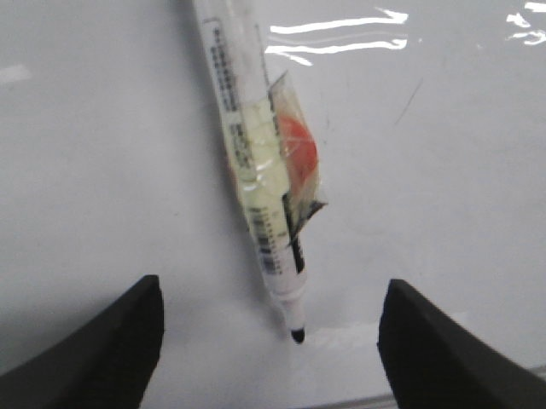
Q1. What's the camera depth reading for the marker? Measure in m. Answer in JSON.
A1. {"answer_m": 0.107}

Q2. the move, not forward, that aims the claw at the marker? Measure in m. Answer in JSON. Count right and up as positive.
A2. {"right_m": -0.010, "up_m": 0.070}

